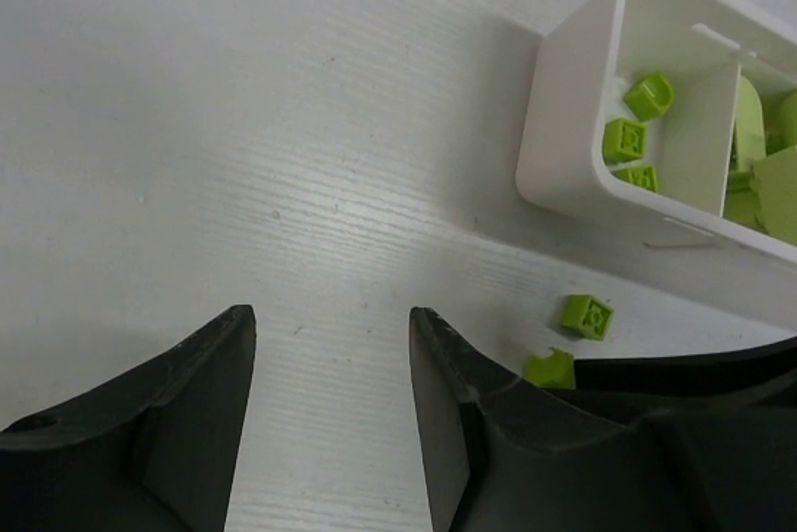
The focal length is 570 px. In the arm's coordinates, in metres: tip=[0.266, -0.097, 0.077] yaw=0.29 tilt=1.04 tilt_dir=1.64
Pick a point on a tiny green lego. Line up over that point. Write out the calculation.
Tiny green lego: at (586, 314)
Going straight down, the gripper lands at: (280, 318)
Offset right in the picture ≈ 0.138 m
Offset up in the picture ≈ 0.001 m
Picture right, in the arm's axes = (cos(yaw), sin(yaw)) = (cos(0.29), sin(0.29)) = (0.958, 0.286)
Picture up, in the arm's axes = (-sin(yaw), cos(yaw)) = (-0.286, 0.958)
Move = offset right × picture right + offset up × picture up = 0.138 × (0.958, 0.286) + 0.001 × (-0.286, 0.958) = (0.132, 0.040) m
New position = tip + move = (0.266, -0.097) + (0.132, 0.040) = (0.398, -0.057) m
Distance to move = √(0.132² + 0.040²) = 0.138 m
Lined up to begin with (within 0.02 m)? 0.138 ≥ 0.02, so no
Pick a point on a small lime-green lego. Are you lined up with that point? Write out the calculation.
Small lime-green lego: at (652, 98)
Going straight down, the gripper lands at: (280, 318)
Offset right in the picture ≈ 0.177 m
Offset up in the picture ≈ 0.105 m
Picture right, in the arm's axes = (cos(yaw), sin(yaw)) = (cos(0.29), sin(0.29)) = (0.958, 0.286)
Picture up, in the arm's axes = (-sin(yaw), cos(yaw)) = (-0.286, 0.958)
Move = offset right × picture right + offset up × picture up = 0.177 × (0.958, 0.286) + 0.105 × (-0.286, 0.958) = (0.140, 0.151) m
New position = tip + move = (0.266, -0.097) + (0.140, 0.151) = (0.406, 0.054) m
Distance to move = √(0.140² + 0.151²) = 0.206 m
Lined up (within 0.02 m)? 0.206 ≥ 0.02, so no
